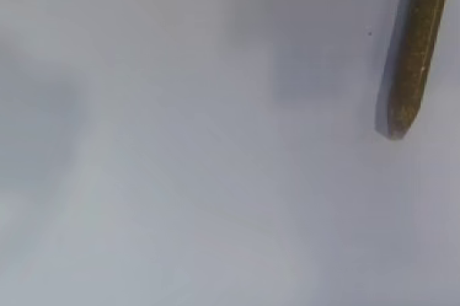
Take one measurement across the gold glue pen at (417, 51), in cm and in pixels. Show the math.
True span ≈ 1.5 cm
Edges: (399, 48), (432, 55)
Span in the image = sqrt((432 - 399)^2 + (55 - 48)^2) = 34 px
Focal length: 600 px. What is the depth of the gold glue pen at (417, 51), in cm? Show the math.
Depth = focal length * true span / span in the image = 600 * 1.5 / 34 = 26.5 cm
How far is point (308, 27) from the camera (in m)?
0.266
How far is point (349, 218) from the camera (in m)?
0.287
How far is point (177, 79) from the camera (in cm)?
26.0
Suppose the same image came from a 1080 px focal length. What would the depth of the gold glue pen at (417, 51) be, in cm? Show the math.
Depth = focal length * true span / span in the image = 1080 * 1.5 / 34 = 47.6 cm
